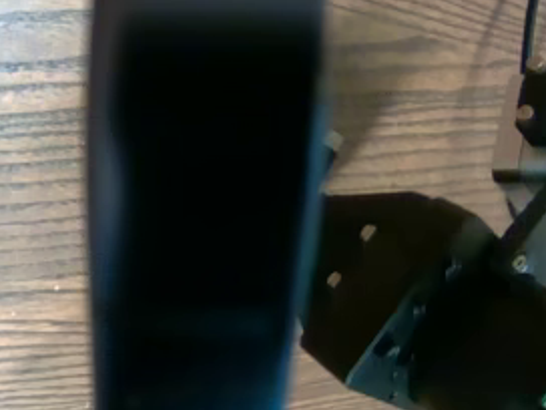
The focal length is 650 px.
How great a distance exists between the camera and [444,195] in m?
0.391

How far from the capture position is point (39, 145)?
0.717ft

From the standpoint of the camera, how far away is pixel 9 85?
0.204m

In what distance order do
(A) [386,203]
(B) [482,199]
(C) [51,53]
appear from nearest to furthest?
(C) [51,53]
(A) [386,203]
(B) [482,199]

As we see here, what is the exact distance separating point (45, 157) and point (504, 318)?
0.520 ft

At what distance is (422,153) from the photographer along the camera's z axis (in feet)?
1.189

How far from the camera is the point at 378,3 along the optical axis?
301mm

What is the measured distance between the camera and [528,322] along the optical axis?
0.696 ft

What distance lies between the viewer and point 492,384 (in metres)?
0.206

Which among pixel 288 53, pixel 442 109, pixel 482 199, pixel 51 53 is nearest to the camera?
pixel 288 53

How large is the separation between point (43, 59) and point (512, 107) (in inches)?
6.41

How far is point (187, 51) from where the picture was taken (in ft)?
0.135

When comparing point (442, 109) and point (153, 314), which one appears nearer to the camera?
point (153, 314)

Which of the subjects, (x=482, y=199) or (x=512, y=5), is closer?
(x=512, y=5)

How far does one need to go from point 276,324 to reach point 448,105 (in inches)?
12.96

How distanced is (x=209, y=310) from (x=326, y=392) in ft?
1.186

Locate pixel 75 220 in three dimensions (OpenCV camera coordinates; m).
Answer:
(-0.075, 0.006, 0.239)

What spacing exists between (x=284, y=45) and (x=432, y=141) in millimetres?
332

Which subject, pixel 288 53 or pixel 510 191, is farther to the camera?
pixel 510 191

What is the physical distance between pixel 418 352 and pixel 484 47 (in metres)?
0.197

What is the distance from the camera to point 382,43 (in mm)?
313

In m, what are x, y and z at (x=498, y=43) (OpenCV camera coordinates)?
(0.112, -0.082, 0.369)

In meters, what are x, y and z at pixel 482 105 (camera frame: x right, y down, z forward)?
(0.108, -0.052, 0.380)
